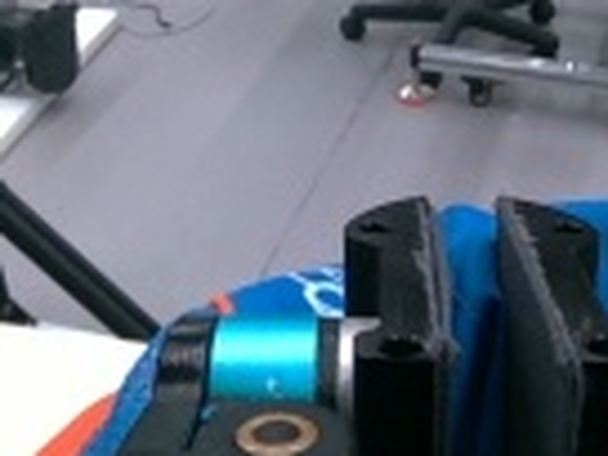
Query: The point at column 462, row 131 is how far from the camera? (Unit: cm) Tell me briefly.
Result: Roughly 188 centimetres from the viewpoint.
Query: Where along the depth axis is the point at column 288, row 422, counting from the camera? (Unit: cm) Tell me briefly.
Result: Looks like 7 centimetres.
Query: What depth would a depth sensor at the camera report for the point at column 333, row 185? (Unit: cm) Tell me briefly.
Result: 174 centimetres or so.
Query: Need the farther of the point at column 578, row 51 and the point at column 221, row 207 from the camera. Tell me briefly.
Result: It's the point at column 578, row 51.
